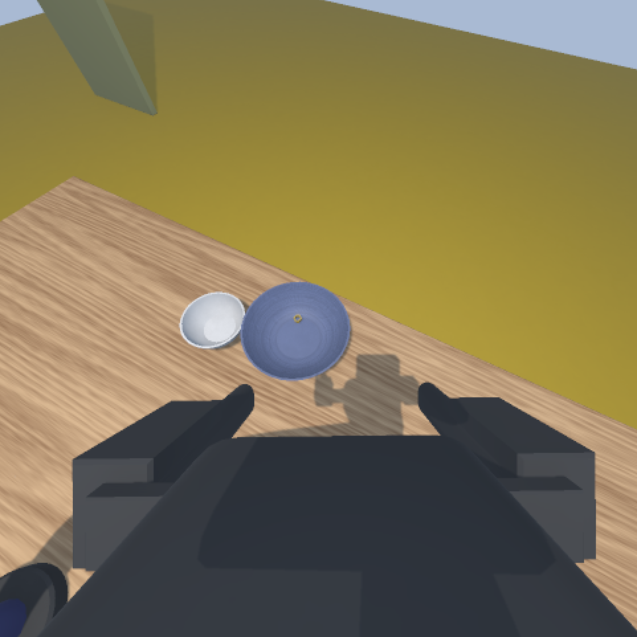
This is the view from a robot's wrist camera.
whether point (563, 333) is farther from the viewer than the bowl seen at (292, 339)
Answer in JSON.
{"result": true}
Going by depth from the camera, is point (103, 138) the nearer one relative to point (628, 527)? Answer in JSON.
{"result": false}
I need to know which of point (609, 212) and point (28, 239) is farther from the camera. Answer in JSON.
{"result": "point (609, 212)"}
As seen in the photo, which lies farther from the camera: point (358, 103) or point (526, 272)? Answer in JSON.
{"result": "point (358, 103)"}
